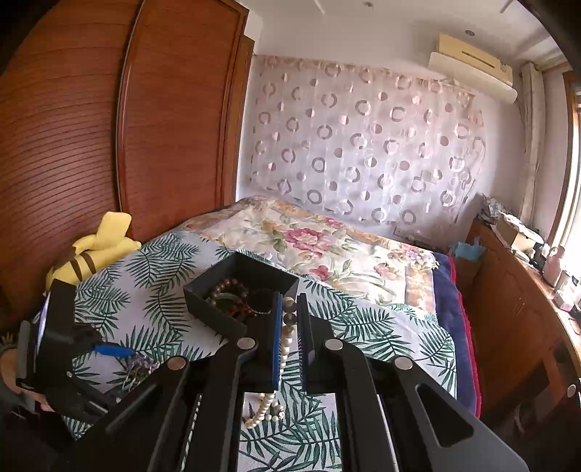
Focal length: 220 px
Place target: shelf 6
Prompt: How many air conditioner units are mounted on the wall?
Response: Just one

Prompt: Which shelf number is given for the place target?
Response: The place target is shelf 6.

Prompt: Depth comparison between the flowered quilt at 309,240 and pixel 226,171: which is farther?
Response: pixel 226,171

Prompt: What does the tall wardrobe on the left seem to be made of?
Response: Reddish-brown wood

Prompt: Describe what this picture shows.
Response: A bedroom with a bed under leaf-print and floral covers, an open dark box and strings of beads on it, tall wooden furniture, and dark gripper parts in the foreground.

